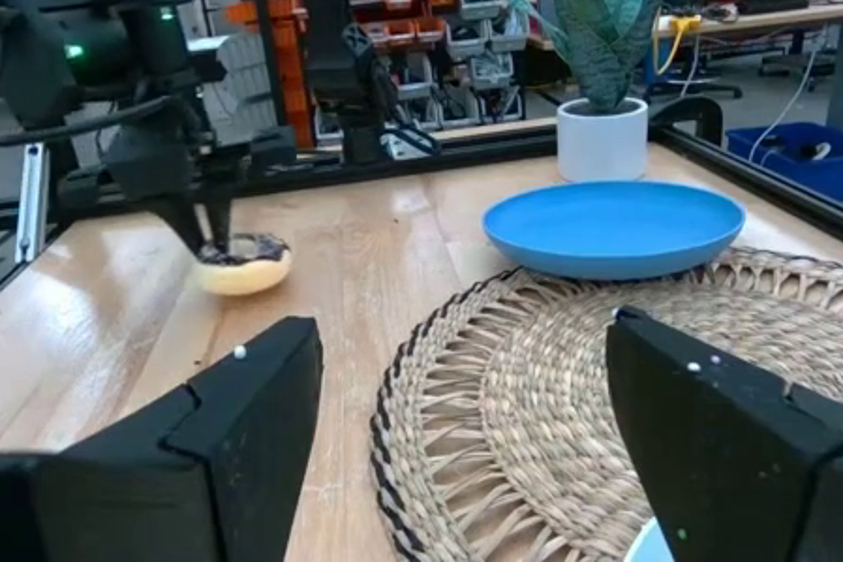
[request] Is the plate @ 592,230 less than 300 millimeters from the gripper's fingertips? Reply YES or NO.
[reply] NO.
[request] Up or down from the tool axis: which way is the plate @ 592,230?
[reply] Down.
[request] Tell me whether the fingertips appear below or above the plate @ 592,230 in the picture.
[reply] Below.
